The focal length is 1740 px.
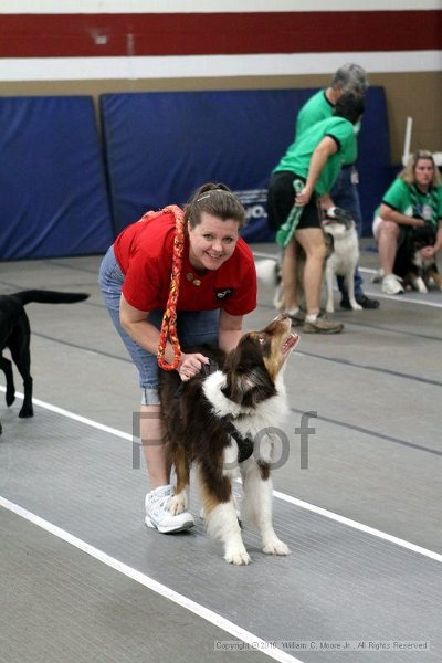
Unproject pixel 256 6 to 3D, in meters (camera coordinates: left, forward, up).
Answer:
(-0.37, 17.86, 3.34)

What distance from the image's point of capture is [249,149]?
1771 centimetres

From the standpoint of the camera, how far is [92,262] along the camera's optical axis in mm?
16288

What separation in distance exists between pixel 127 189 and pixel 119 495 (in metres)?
10.4

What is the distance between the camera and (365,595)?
5.30m

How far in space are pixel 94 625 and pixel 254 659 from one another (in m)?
0.56

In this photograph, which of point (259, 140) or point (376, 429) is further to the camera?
point (259, 140)

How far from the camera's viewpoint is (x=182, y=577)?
5.55m

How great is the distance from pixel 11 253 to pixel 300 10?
13.9ft

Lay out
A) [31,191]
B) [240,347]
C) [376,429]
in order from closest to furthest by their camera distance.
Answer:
1. [240,347]
2. [376,429]
3. [31,191]

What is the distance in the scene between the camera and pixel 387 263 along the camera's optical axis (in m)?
13.7

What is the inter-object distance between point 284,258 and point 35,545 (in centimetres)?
622

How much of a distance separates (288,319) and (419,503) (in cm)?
144

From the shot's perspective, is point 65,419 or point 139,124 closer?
point 65,419

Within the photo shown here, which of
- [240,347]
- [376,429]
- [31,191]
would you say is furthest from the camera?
[31,191]

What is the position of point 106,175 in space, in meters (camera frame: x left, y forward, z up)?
(1.12, 17.04, 1.53)

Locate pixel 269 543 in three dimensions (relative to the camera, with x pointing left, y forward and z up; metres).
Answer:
(-0.16, 5.83, -0.71)

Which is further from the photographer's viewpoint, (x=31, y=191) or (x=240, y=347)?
(x=31, y=191)

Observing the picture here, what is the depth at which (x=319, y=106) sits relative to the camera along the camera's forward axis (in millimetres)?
12788

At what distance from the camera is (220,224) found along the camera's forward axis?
5367 millimetres

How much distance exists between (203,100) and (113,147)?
115cm

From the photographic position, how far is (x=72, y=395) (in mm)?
9138

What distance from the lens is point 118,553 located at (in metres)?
5.87
